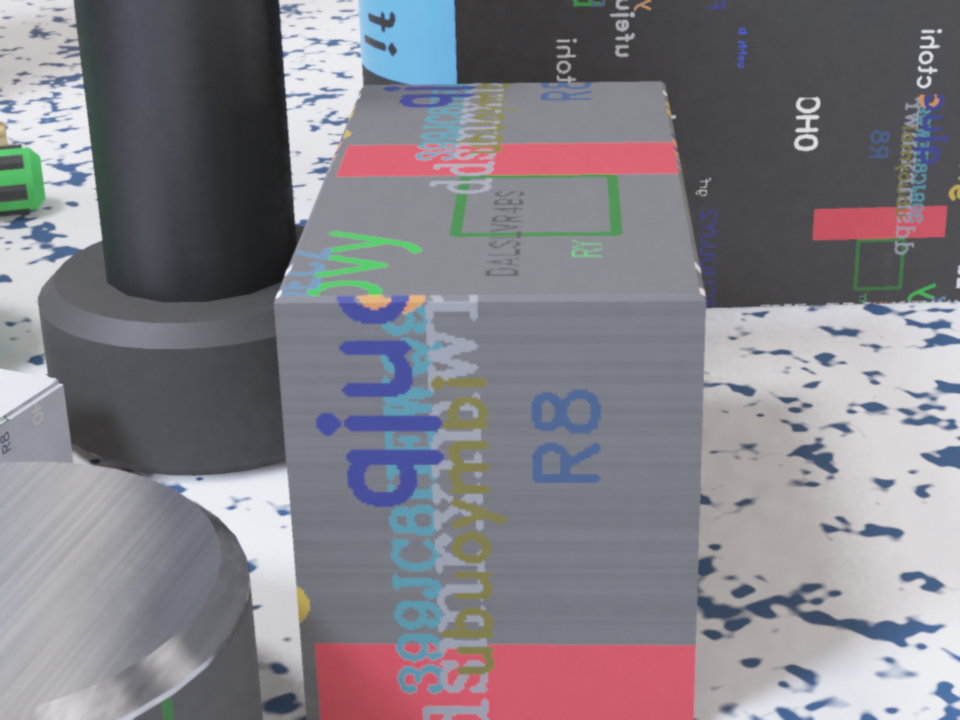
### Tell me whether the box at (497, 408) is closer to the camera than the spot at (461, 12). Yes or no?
Yes

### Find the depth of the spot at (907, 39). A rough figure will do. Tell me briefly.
Roughly 418mm from the viewpoint.

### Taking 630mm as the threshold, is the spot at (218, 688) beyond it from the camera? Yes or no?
No

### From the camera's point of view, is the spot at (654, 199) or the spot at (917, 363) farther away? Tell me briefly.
The spot at (917, 363).

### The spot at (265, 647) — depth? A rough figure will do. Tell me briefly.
It's about 309mm away.

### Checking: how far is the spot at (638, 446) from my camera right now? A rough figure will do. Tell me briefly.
The depth is 264mm.

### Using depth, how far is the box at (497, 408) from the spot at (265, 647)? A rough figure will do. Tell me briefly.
~76mm

